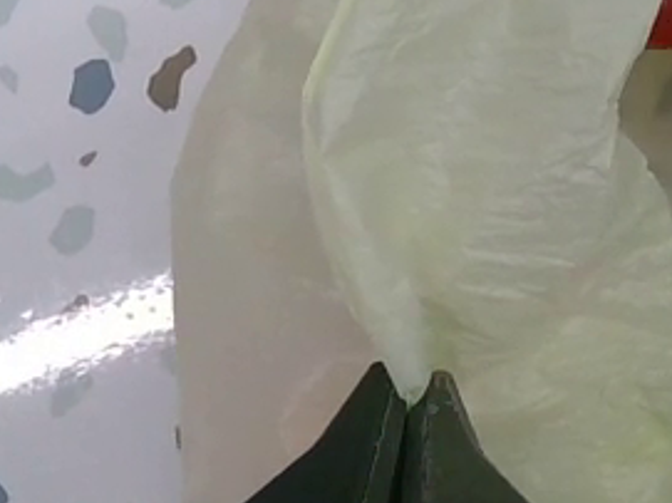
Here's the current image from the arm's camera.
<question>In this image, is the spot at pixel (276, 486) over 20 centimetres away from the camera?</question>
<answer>no</answer>
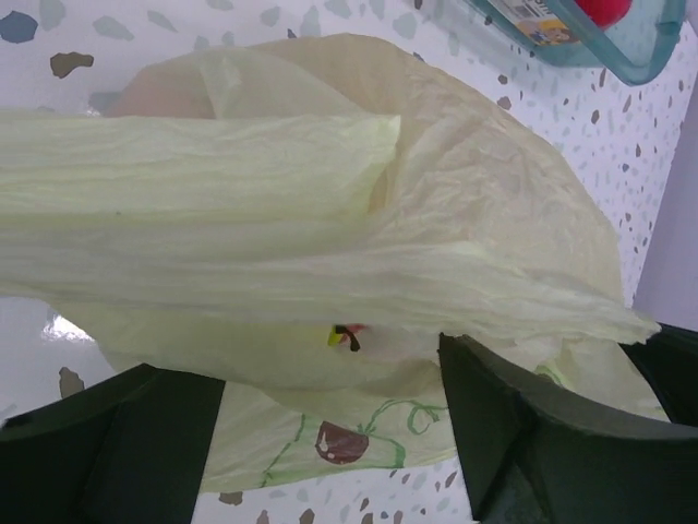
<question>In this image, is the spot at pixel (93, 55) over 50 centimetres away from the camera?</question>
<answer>no</answer>
